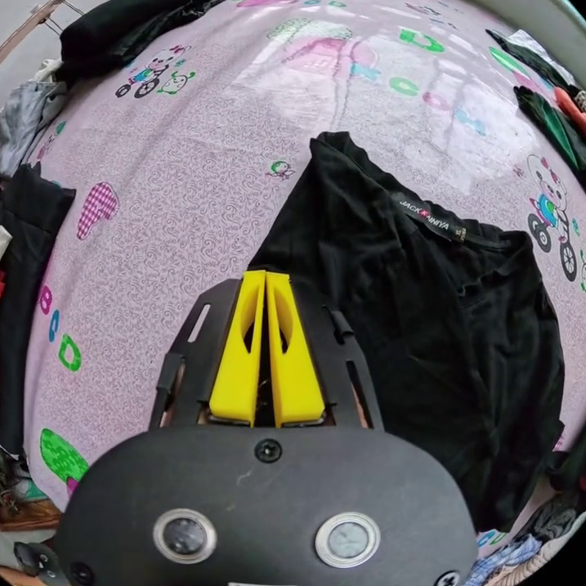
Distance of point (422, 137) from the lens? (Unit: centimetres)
18.7 cm
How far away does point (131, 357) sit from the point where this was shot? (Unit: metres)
0.179 m
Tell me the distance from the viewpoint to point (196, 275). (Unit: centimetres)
18.4 cm
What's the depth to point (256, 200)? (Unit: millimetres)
188 mm
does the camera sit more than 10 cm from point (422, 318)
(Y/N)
Y
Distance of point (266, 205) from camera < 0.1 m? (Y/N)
N
